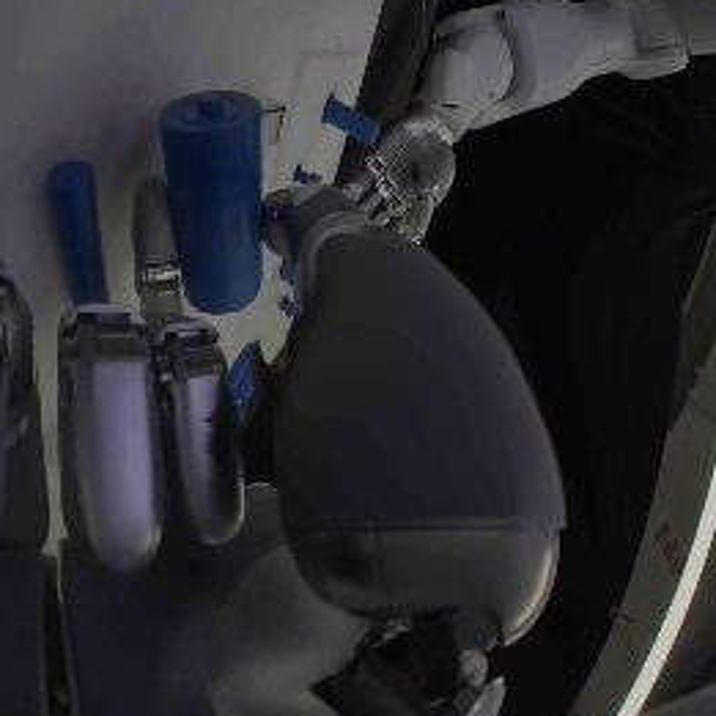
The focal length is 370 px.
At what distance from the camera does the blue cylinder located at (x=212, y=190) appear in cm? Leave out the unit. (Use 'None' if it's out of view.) 9.8
